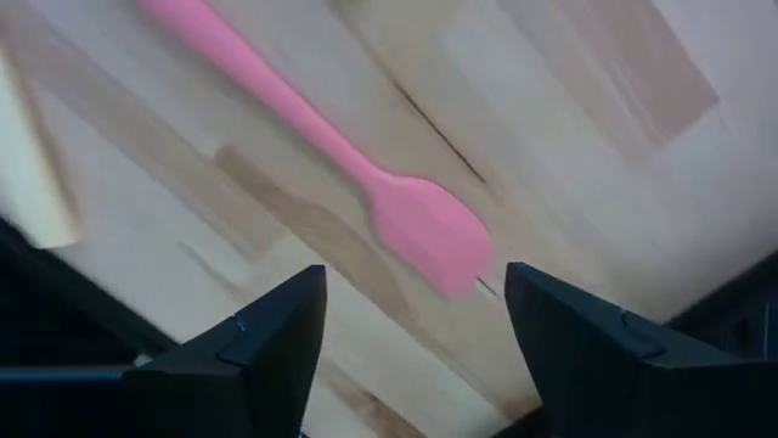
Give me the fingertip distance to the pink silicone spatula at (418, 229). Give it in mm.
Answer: ~85 mm
